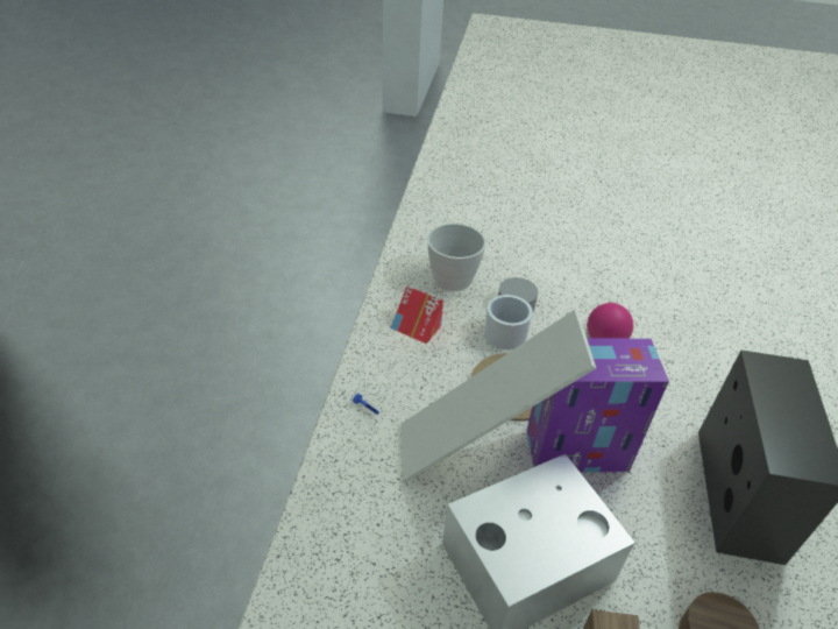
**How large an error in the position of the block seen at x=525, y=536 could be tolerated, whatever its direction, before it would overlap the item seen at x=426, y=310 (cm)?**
24.6 centimetres.

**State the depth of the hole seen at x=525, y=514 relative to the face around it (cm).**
0.5 centimetres.

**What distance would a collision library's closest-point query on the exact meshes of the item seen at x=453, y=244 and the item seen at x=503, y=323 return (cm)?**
6.0 centimetres.

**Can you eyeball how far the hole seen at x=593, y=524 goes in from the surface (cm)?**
0.9 centimetres.

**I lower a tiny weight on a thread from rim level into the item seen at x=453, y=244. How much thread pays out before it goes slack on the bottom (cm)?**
6.1 centimetres.

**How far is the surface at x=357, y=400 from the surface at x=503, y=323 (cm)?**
19.8 centimetres.

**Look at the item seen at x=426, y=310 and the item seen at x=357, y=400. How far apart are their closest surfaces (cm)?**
11.7 centimetres.

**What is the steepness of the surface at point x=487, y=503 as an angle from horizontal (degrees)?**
0°.

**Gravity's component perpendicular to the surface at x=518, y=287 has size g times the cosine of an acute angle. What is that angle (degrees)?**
0°.

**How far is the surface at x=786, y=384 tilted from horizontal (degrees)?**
0°.

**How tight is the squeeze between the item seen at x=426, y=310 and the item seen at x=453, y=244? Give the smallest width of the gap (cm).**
5.5 centimetres.

